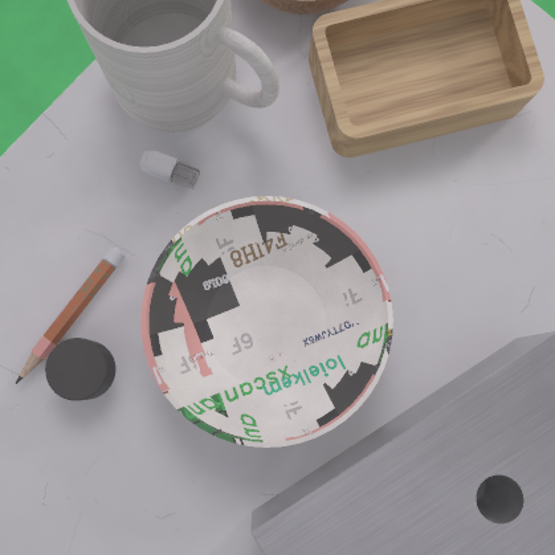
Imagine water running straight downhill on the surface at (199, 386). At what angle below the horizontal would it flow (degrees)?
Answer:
49
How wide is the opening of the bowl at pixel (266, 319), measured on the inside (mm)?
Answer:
136
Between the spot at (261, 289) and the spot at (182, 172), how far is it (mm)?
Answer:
88
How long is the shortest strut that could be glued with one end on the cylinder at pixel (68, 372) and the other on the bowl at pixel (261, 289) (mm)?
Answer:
31
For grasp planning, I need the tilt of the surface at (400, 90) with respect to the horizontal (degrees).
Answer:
0
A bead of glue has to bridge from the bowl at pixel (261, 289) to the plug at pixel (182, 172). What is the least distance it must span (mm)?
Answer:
39
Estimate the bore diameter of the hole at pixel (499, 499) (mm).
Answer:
25
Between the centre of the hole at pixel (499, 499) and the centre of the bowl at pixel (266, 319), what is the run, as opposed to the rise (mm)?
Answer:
154
